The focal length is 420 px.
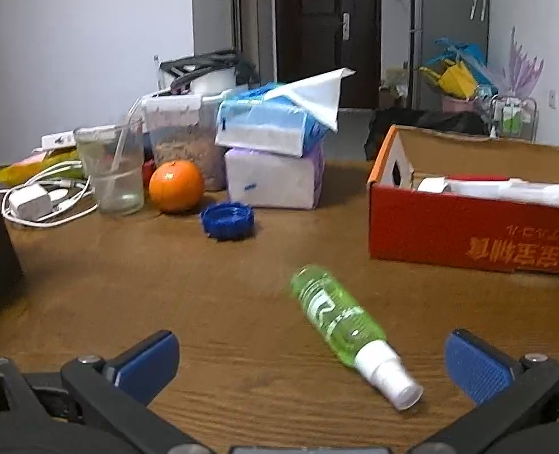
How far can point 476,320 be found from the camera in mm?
280

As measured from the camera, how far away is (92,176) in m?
0.456

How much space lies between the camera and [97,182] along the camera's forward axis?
460mm

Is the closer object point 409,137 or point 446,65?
point 409,137

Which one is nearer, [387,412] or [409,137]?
[387,412]

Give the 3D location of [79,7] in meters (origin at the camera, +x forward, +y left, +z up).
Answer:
(2.459, 1.466, 1.560)

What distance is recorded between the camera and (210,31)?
2.766m

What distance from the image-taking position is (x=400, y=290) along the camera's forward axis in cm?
32.0

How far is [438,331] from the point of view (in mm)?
273

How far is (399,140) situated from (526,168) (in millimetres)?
178

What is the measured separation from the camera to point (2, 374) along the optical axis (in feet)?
0.257

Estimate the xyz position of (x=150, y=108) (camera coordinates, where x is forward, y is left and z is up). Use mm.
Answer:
(489, 161, 146)

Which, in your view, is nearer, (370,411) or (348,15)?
(370,411)

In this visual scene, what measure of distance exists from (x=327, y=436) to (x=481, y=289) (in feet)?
0.616

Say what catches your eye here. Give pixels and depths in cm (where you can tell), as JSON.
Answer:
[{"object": "glass", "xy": [114, 168]}, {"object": "green spray bottle", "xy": [349, 331], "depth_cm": 24.4}, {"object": "blue lid", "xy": [227, 220], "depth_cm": 40.6}, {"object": "red cardboard box", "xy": [529, 244], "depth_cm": 30.7}]

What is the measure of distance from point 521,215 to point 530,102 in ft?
6.111

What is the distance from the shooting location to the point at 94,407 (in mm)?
73

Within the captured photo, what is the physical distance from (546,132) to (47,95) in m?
3.321
